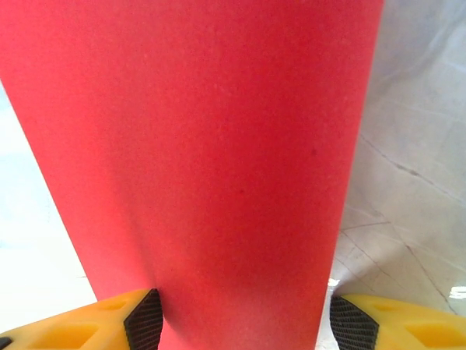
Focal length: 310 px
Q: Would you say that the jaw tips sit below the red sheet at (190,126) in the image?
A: Yes.
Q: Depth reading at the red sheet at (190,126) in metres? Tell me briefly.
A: It's 0.068 metres away.
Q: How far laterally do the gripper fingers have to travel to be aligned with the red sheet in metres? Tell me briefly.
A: From here, 0.014 metres to the left.
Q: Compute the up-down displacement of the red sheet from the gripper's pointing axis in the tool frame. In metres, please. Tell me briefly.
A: Shift 0.055 metres up to line up.
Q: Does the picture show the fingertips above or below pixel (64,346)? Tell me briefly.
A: In the picture, the fingertips are above pixel (64,346).
